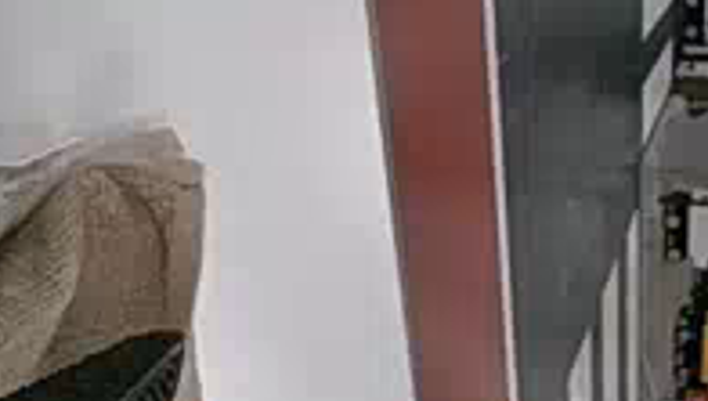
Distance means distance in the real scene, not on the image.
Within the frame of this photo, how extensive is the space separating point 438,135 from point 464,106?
0.229m

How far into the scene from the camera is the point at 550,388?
4315 mm

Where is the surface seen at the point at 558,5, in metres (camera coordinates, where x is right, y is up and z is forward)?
(1.041, 0.997, 3.835)

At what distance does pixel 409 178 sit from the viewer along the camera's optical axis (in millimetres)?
2552

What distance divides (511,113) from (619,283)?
313.8cm

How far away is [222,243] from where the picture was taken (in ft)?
1.152

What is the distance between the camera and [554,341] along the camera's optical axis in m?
4.298

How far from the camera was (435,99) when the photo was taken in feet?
8.689

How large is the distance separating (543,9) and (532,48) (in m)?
0.252

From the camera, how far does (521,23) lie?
335.5 centimetres

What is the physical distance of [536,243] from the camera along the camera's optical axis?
150.90 inches

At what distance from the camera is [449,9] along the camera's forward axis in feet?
8.727

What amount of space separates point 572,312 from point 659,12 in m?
3.697

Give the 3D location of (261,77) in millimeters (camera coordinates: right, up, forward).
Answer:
(-40, 56, 360)

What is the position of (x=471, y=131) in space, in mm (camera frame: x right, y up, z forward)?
(454, 263, 2962)

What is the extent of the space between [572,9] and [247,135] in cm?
405.0

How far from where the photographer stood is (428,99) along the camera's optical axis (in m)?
2.588
